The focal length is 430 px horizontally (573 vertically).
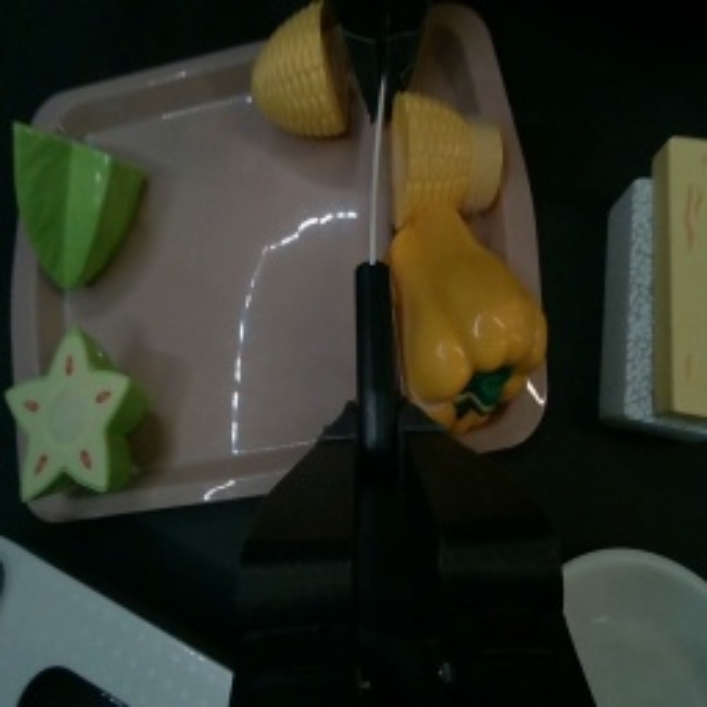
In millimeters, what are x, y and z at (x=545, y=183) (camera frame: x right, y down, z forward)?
(82, -56, 186)

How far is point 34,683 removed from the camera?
0.15 metres

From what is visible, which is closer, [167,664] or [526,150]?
[167,664]

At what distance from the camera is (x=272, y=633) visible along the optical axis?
6.9 cm

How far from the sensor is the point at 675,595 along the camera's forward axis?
6.22 inches

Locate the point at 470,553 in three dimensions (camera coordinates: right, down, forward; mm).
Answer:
(19, 25, 72)

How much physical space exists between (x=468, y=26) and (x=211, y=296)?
14.2 cm

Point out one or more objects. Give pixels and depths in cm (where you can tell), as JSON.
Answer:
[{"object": "glossy pink tray", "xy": [263, 277], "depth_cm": 18.8}, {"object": "ridged green star-shaped fruit", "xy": [78, 421], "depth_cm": 15.6}, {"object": "green wedge", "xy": [84, 200], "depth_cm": 16.8}, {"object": "slim black rod", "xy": [363, 332]}]

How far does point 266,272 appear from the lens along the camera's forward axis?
188 millimetres

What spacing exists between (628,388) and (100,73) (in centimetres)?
25.5

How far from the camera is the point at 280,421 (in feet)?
0.59

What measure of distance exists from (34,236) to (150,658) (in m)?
0.13

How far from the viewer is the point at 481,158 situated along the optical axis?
6.39 inches

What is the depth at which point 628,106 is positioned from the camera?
0.612 ft

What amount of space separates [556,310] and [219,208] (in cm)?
15.0

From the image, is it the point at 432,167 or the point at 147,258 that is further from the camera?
the point at 147,258

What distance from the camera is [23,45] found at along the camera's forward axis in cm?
21.4
